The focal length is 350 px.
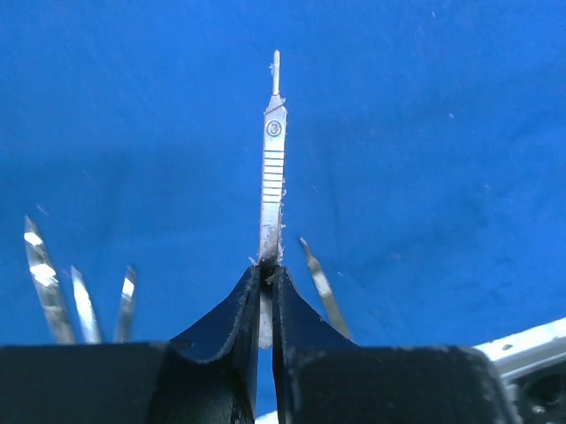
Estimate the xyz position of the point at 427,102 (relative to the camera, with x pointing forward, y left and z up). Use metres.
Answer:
(0.263, -0.107, 0.086)

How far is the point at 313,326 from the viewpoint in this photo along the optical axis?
0.277 ft

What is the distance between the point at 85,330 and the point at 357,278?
207 millimetres

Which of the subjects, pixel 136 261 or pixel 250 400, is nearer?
pixel 250 400

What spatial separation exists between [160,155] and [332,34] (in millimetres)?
142

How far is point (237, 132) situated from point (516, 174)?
0.801 feet

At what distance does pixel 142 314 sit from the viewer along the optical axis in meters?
0.247

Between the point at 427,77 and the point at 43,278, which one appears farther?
the point at 427,77

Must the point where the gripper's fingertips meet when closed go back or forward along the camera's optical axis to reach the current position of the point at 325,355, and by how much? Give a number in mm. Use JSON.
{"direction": "back", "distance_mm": 115}

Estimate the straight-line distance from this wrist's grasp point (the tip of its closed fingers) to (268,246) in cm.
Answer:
1.2

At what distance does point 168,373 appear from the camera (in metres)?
0.036

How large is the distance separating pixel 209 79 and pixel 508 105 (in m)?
0.241

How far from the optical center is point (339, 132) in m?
0.250

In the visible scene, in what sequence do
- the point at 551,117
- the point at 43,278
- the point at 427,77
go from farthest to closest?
the point at 551,117 → the point at 427,77 → the point at 43,278

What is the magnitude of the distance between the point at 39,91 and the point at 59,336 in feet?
0.531

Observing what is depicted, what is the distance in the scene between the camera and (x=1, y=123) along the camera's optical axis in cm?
19.9

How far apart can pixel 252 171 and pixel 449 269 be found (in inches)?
7.93

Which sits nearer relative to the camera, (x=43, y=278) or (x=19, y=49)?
(x=19, y=49)

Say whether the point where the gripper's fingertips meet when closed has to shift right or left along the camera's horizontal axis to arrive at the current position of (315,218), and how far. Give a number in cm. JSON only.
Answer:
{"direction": "right", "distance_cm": 2.8}

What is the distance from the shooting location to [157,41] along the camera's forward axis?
0.208m

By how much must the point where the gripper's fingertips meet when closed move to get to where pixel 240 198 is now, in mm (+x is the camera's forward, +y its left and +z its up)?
(95, 26, 36)

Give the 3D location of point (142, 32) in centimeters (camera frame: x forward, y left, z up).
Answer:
(20.5, 8.8, 11.0)

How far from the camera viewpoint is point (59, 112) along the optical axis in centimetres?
20.5

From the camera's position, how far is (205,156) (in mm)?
232

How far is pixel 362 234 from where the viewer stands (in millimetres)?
273

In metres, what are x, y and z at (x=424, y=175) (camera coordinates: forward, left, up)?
(0.275, -0.108, 0.032)

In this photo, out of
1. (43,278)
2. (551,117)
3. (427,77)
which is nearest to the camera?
(43,278)
